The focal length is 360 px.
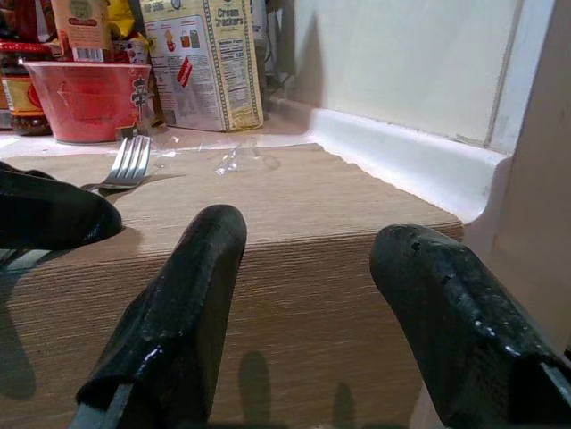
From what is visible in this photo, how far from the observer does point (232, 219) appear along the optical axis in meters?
0.10

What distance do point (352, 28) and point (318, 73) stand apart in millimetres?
113

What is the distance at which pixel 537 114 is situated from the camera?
0.19 m

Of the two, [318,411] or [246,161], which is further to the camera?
[246,161]

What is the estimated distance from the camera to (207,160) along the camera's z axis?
1.116 feet

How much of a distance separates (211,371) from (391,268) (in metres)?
0.05

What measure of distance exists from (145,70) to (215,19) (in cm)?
10.9

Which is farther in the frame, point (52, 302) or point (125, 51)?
point (125, 51)

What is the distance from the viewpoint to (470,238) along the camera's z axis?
0.680 ft

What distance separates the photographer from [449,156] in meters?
0.24

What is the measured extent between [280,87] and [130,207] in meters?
0.48

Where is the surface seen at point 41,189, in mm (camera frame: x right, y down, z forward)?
(-103, -8, 153)

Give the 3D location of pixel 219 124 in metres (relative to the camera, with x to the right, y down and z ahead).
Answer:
(-0.093, -0.118, 0.507)

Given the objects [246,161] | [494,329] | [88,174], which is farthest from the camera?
[246,161]

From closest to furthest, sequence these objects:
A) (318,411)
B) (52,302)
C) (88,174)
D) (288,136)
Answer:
(52,302) → (318,411) → (88,174) → (288,136)

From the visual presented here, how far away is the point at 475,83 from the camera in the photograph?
218mm

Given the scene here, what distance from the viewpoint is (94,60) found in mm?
434

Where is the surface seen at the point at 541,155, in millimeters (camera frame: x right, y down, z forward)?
(138, -29, 196)

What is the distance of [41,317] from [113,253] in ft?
0.14

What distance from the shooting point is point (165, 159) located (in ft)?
1.13

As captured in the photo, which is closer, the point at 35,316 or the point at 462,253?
the point at 462,253

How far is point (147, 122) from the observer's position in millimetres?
482

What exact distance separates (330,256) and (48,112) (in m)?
0.41
